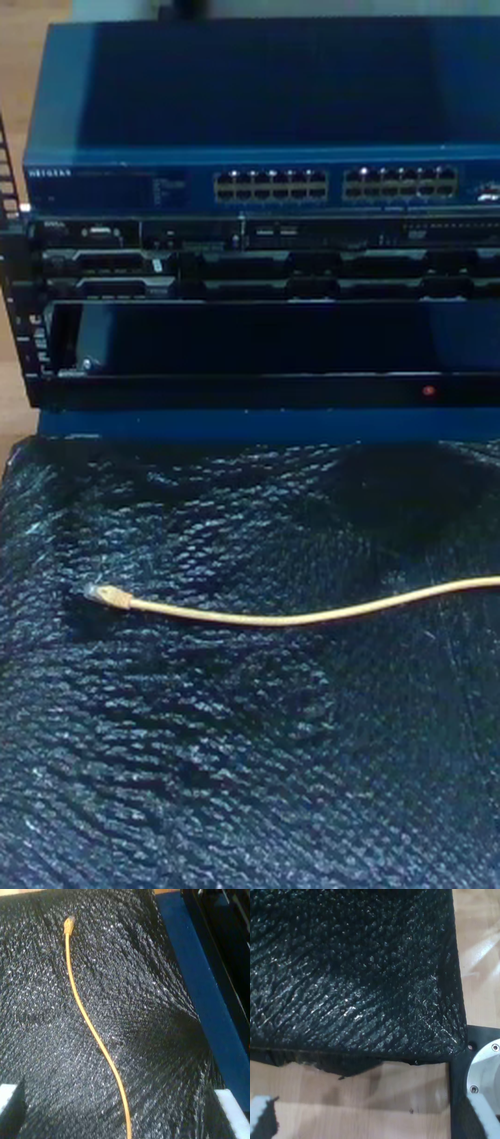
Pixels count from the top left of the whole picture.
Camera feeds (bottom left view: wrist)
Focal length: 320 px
Give the depth of the plug at 69,924 relative to the camera.
[A] 0.545 m [B] 1.759 m [C] 3.161 m [D] 0.979 m
-> A
Camera distance of point 29,924?
[A] 0.287 m [B] 0.536 m
-> B
Depth to point 8,927, please.
[A] 0.272 m [B] 0.529 m
-> B
What's the depth of point 180,990 in this frame?
[A] 0.850 m [B] 2.140 m [C] 1.349 m [D] 0.536 m
-> D
